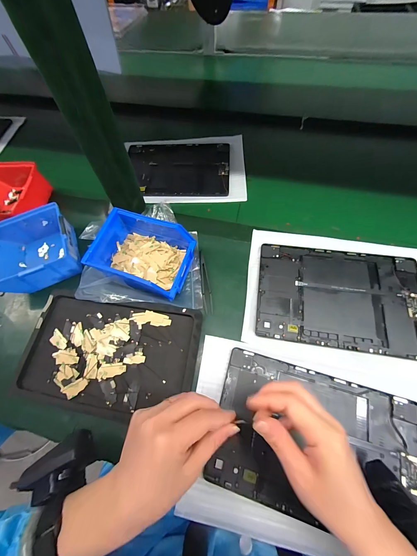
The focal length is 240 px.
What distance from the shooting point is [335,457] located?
7.73 inches

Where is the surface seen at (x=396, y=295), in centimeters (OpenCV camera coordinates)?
(28.5, 2.5, 37.9)

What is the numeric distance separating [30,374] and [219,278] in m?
0.32

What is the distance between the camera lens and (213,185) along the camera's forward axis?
493mm

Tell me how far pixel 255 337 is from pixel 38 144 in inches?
34.09

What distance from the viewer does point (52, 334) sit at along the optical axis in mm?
366

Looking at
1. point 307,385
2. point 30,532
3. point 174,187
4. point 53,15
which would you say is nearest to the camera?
point 53,15

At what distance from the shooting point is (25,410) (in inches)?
12.89

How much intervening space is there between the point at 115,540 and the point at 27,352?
0.903ft

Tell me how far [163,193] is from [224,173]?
0.14 m

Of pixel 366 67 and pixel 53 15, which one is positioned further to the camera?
pixel 366 67

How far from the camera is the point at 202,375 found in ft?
1.09

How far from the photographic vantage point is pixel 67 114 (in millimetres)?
266

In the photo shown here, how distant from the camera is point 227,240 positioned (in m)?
0.42

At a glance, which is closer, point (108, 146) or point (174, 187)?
point (108, 146)

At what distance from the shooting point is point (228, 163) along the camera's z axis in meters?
0.52

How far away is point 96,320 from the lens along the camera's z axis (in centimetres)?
36.4

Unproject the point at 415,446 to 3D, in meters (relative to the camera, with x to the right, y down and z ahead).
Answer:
(0.244, 0.198, 0.305)

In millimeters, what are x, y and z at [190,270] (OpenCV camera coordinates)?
(-31, -14, 403)

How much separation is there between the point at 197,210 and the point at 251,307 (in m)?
0.21

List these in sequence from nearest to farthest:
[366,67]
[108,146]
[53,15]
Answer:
[53,15], [108,146], [366,67]

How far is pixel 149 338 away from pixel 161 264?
11.6cm

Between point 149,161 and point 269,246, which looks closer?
point 269,246
